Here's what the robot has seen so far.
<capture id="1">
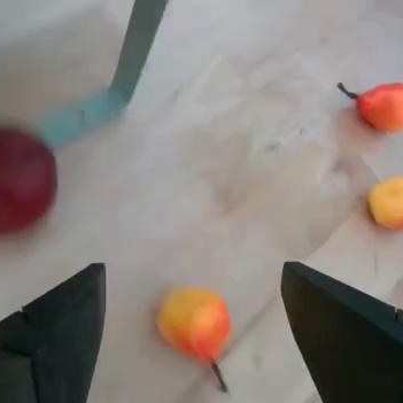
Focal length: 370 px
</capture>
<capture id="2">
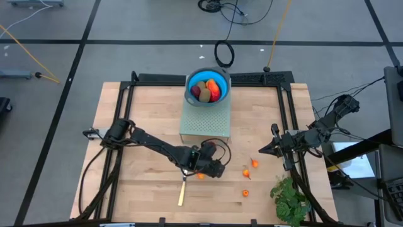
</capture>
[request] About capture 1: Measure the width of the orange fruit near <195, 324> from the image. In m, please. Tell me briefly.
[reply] Probably around 0.032 m.
